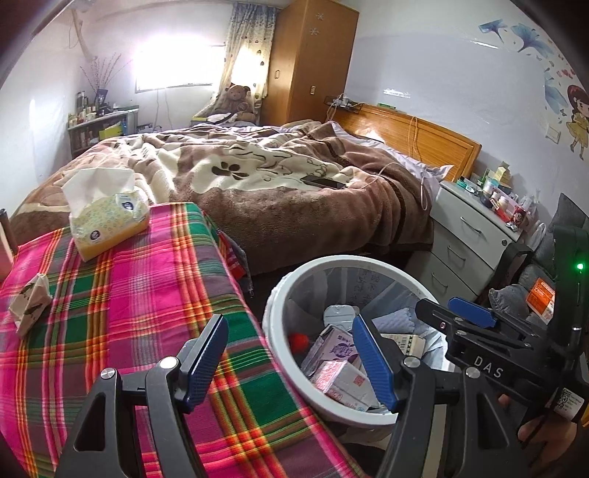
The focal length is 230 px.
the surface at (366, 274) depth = 0.339 m
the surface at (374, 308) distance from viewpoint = 0.359 m
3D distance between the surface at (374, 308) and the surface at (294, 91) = 1.969 m
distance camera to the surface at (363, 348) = 0.099 m
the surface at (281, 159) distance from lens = 0.788 m
